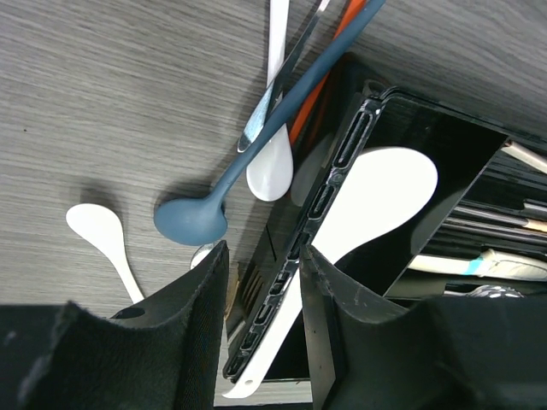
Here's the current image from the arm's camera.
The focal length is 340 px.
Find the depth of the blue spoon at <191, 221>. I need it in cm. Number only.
18.7
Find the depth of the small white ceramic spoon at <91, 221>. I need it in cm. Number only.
17.8
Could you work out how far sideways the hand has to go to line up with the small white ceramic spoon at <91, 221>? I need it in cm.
left: 9.4
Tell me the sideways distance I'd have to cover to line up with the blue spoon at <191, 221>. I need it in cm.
left: 4.3
